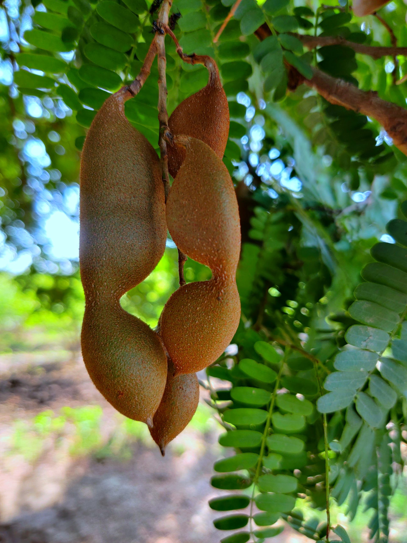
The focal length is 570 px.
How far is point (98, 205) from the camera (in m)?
0.171
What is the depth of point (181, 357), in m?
0.171
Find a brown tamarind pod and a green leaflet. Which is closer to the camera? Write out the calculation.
Brown tamarind pod: at (120, 259), depth ~ 17.2 cm
Green leaflet: at (367, 337), depth ~ 23.4 cm
Compare the depths: 17.2 < 23.4
Closer: brown tamarind pod
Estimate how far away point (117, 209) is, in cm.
17.1
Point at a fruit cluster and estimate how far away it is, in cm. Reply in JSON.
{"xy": [139, 248], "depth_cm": 17.4}
